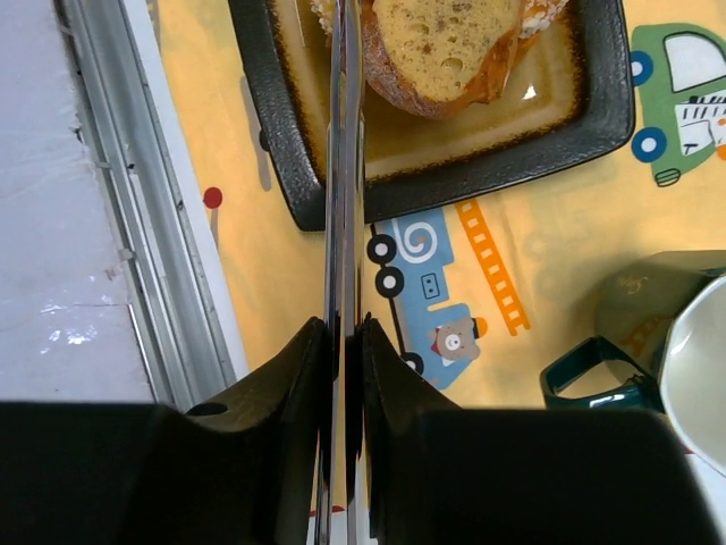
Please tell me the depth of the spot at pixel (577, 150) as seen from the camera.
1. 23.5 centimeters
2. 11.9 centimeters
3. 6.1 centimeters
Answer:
1.
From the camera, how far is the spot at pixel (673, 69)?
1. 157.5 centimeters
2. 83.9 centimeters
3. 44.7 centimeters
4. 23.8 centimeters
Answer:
4.
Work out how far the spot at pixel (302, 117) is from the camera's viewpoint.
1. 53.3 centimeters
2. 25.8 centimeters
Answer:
2.
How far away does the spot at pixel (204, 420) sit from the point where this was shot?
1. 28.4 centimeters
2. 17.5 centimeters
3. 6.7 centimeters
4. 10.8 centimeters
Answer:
3.
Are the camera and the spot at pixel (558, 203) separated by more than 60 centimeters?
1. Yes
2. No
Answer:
2.
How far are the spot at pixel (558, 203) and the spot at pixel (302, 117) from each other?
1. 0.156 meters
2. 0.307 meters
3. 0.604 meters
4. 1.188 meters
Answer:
1.
